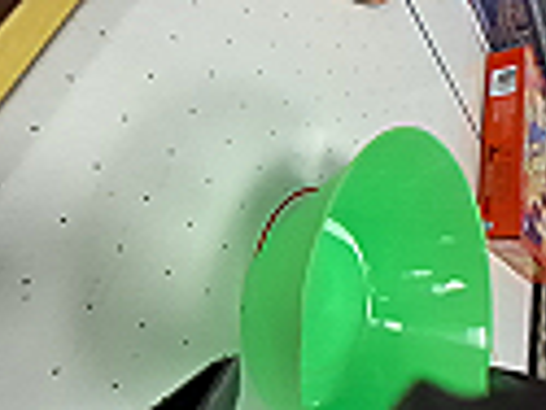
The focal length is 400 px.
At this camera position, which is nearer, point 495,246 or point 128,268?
point 128,268

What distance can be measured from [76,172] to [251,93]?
0.348 feet

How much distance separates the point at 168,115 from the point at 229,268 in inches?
3.22

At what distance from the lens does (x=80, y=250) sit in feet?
0.521

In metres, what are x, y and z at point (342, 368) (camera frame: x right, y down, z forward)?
(0.047, 0.109, 0.261)

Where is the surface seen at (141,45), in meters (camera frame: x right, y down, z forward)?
(-0.059, -0.072, 0.182)

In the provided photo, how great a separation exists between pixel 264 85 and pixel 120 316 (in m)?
0.147

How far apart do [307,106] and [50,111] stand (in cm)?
15.3

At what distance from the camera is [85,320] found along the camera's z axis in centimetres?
15.8

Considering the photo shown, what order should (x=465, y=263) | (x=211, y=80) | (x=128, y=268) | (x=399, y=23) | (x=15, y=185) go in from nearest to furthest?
(x=15, y=185)
(x=128, y=268)
(x=211, y=80)
(x=465, y=263)
(x=399, y=23)

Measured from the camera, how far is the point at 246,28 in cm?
22.8

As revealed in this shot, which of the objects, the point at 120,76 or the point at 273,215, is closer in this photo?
the point at 120,76

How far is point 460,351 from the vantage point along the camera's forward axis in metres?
0.254

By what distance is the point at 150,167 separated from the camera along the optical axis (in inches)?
7.14

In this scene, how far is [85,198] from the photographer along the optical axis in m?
0.161

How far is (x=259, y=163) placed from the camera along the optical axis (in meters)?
0.228

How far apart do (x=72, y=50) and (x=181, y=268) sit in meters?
0.102

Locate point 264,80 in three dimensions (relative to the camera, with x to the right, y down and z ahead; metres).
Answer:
(-0.005, -0.074, 0.235)

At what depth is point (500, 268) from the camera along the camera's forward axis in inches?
20.45

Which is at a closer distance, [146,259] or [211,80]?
[146,259]

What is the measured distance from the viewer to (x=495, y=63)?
0.516 meters

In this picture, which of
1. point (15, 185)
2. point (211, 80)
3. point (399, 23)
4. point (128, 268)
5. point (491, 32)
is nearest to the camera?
point (15, 185)

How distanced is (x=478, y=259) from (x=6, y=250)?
25.4 cm
